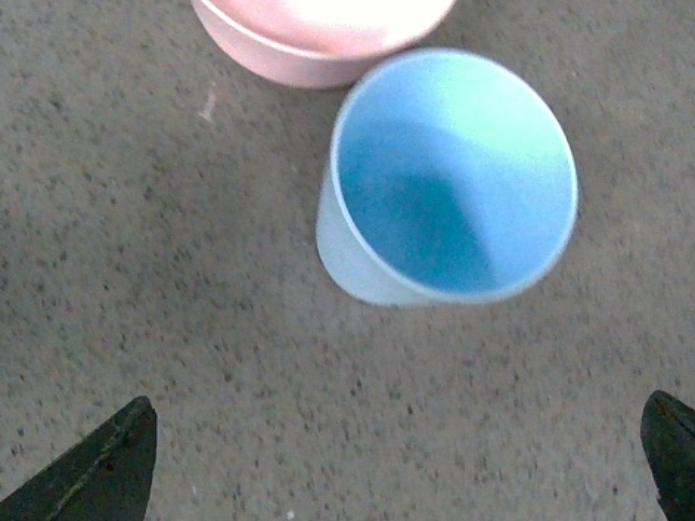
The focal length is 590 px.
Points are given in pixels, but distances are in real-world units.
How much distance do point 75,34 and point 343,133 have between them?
0.14 m

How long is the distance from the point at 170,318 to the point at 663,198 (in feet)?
0.78

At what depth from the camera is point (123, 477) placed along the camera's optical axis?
0.08m

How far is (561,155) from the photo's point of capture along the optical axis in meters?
0.18

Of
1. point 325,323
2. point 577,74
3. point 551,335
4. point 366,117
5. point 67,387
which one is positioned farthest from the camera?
point 577,74

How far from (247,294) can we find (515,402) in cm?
12.0

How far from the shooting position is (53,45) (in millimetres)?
232

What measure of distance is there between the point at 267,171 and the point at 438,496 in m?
0.15

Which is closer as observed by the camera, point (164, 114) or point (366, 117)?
point (366, 117)

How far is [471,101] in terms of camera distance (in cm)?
19.2

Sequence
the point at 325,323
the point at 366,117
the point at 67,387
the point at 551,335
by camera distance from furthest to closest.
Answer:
the point at 551,335 > the point at 325,323 > the point at 67,387 > the point at 366,117

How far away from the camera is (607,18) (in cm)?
30.4

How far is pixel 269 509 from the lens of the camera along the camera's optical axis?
213 mm

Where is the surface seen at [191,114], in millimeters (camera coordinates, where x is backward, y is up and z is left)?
(-239, 59, 63)

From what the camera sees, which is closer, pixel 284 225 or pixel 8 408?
pixel 8 408

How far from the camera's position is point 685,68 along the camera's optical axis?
1.013 feet

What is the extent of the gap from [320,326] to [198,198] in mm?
70

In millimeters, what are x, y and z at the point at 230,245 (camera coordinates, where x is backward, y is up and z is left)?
(-231, 6, 46)

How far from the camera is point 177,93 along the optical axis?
240 millimetres

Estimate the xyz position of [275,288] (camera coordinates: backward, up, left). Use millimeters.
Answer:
(-232, -11, 28)

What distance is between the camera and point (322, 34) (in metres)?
0.26

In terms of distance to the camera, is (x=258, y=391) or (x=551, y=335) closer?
(x=258, y=391)

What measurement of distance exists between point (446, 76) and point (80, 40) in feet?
0.49
